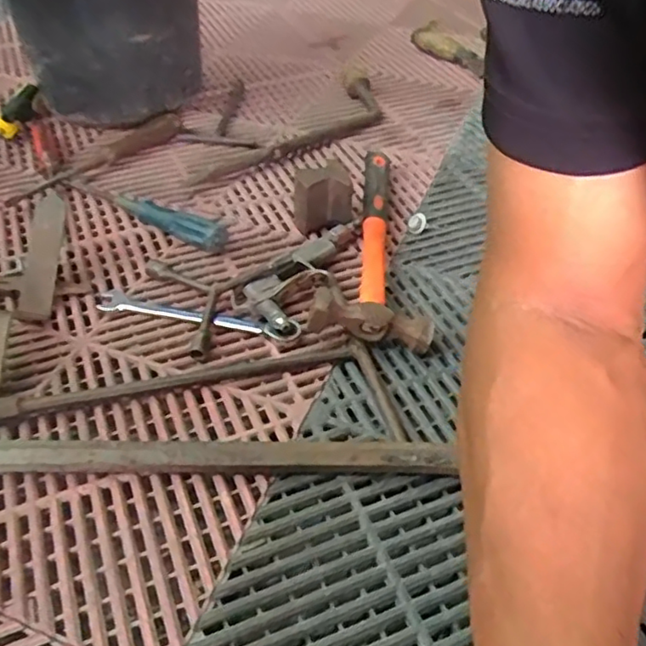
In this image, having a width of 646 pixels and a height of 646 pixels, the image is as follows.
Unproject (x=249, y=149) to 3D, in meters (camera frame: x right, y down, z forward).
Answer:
(-0.085, -0.202, 0.756)

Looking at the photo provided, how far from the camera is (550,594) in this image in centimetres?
23.4

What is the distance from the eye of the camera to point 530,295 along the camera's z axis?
10.73 inches

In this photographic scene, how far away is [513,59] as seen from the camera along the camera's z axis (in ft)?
0.76

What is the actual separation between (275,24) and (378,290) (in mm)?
771

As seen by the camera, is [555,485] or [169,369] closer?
[555,485]

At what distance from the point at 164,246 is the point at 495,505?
18.23 inches

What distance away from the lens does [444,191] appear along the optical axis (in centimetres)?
70.3

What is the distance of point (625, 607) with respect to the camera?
23.5 cm

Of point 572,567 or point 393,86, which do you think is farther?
point 393,86

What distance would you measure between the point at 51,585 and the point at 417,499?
23.3 centimetres

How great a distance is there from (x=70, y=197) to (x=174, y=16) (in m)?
0.25

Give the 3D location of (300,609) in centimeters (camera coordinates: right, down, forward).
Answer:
(-1.3, 16.6, 37.8)

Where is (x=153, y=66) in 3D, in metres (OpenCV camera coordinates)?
(-0.204, -0.309, 0.785)

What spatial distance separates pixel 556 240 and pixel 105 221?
0.53 meters

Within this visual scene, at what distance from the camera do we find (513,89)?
233 mm

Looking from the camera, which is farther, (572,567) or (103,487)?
(103,487)

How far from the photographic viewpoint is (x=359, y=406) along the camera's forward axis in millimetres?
481

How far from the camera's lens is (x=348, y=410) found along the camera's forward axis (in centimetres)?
48.5

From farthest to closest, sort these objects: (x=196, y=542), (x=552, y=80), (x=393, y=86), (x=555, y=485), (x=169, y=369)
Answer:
(x=393, y=86), (x=169, y=369), (x=196, y=542), (x=555, y=485), (x=552, y=80)

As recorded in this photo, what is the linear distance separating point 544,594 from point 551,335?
0.10 m

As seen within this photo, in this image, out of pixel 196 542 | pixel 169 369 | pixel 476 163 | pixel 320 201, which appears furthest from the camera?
pixel 476 163

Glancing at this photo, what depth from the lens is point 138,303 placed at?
56.5 cm
